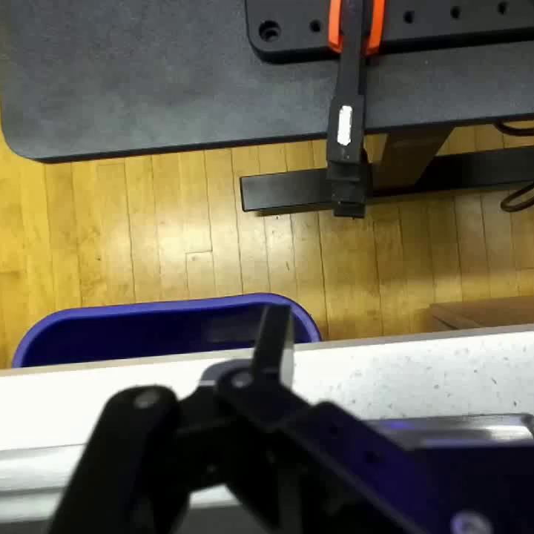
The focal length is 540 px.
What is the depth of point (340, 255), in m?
1.157
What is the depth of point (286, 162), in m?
1.166
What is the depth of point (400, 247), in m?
1.154
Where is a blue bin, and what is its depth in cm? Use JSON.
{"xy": [153, 307], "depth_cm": 66.4}
